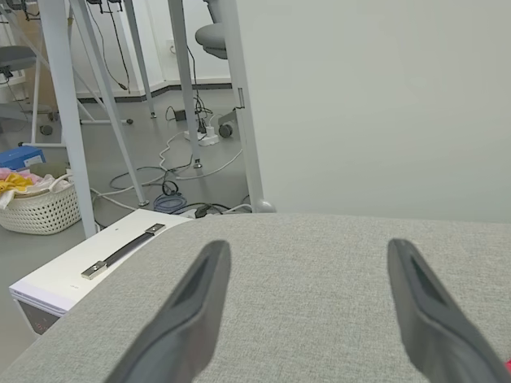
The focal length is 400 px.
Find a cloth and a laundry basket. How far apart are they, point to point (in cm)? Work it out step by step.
Cloth: at (15, 181), depth: about 128.1 cm
Laundry basket: at (41, 214), depth: about 122.3 cm
Offset across the image: about 16.4 cm
Depth offset = 128.1 - 122.3 = 5.8 cm
Distance = sqrt(offset across the image^2 + depth offset^2) = sqrt(16.4^2 + 5.8^2) = 17.4 cm
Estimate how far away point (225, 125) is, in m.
2.025
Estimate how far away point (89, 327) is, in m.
0.338
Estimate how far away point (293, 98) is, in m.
0.644
